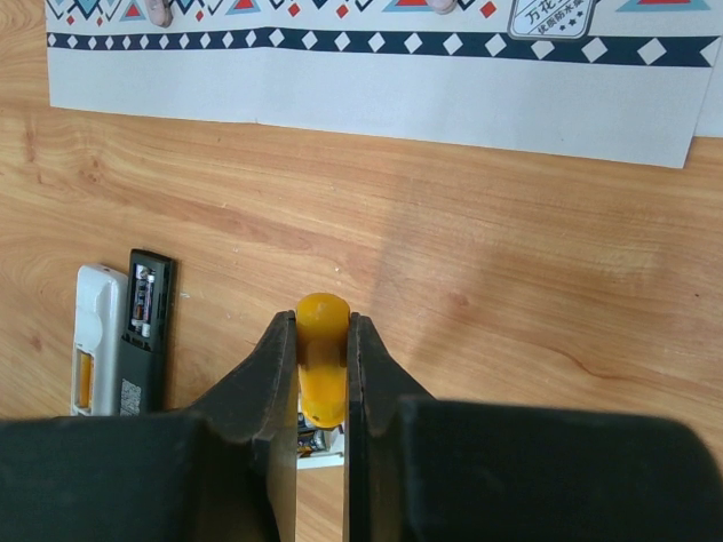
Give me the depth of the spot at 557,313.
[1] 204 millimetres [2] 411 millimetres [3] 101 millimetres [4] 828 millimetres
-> 1
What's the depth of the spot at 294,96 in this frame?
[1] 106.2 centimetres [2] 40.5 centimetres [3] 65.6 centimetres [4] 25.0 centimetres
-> 4
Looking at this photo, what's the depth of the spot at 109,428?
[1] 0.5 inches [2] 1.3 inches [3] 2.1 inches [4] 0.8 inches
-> 2
